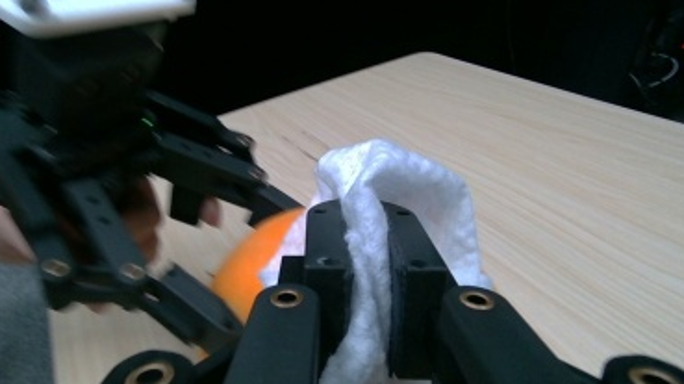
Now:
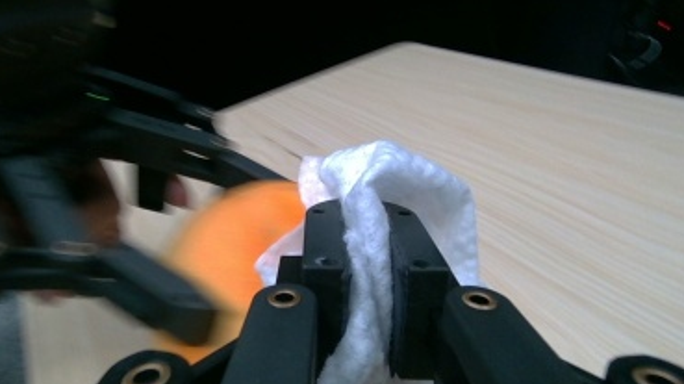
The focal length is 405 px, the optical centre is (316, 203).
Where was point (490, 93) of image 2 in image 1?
[505, 109]
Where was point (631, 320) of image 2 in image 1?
[626, 342]
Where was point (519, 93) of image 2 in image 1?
[535, 111]
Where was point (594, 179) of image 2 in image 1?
[601, 202]
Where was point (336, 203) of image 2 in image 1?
moved
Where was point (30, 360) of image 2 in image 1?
[53, 338]
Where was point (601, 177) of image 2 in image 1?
[609, 201]
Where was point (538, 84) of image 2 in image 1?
[554, 103]
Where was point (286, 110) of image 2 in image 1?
[304, 112]
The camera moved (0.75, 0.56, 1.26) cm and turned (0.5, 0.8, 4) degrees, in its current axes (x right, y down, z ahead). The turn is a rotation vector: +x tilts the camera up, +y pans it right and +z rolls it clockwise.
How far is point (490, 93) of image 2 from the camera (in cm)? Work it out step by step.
In image 1: (505, 109)
Lens distortion: small
Without the rotation = (505, 109) rotated by (-0.5, -0.8, -4) degrees = (491, 101)
Disparity in y = 101 − 93 = 8 px, too small to triangulate
Depth ≈ 47.4 cm
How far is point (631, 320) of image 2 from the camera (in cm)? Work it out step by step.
In image 1: (626, 342)
Lens distortion: small
Without the rotation = (626, 342) rotated by (-0.5, -0.8, -4) degrees = (627, 323)
Disparity in x = 627 − 631 = -4 px, too small to triangulate
Depth ≈ 22.1 cm
